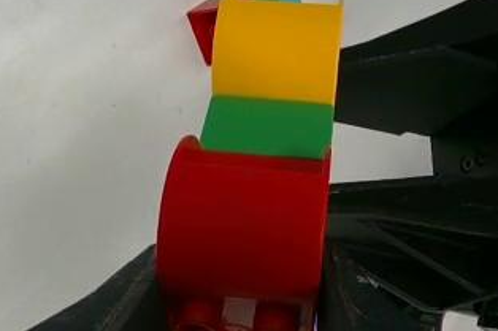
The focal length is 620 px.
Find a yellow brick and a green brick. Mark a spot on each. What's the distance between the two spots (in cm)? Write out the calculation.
Yellow brick: pixel (276, 46), depth ~ 15.3 cm
Green brick: pixel (241, 125), depth ~ 14.9 cm
Difference across the image ~ 2.2 cm
Depth difference = 15.3 - 14.9 = 0.4 cm
Straight-line distance = sqrt(difference across the image**2 + depth difference**2) = sqrt(2.2**2 + 0.4**2) = 2.2 cm
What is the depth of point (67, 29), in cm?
27.6
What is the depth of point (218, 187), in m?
0.122
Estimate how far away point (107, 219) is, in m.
0.300
